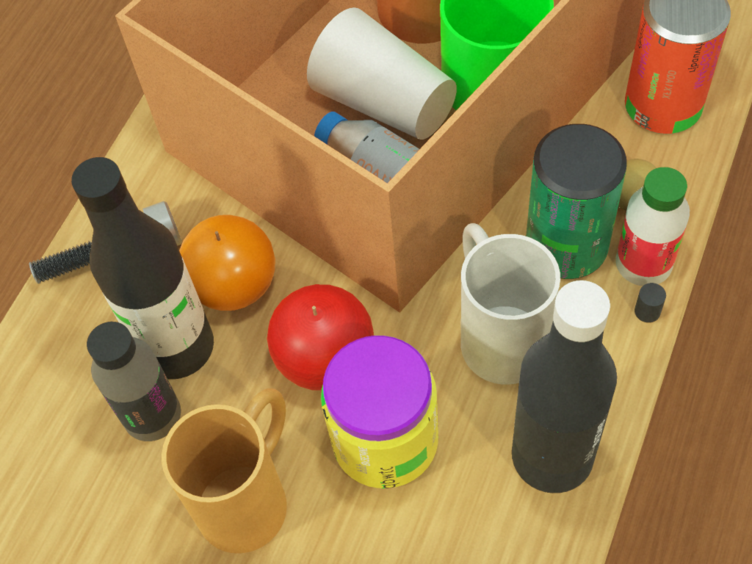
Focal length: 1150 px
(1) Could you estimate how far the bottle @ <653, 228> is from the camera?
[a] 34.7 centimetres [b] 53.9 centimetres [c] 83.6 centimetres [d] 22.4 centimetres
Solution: c
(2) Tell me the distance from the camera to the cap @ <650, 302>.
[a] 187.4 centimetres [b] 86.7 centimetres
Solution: b
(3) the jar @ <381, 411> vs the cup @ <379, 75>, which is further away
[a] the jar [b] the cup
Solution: b
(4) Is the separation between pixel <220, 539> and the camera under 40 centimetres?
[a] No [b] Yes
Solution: a
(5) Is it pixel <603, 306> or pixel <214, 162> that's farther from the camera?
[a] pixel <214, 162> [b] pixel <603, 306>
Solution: a
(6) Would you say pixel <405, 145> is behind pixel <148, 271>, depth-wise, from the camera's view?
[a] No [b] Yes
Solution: b
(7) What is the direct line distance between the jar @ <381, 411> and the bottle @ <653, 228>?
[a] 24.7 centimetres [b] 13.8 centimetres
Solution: a
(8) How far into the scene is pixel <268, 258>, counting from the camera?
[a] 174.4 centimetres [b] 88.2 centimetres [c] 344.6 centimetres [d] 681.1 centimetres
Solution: b
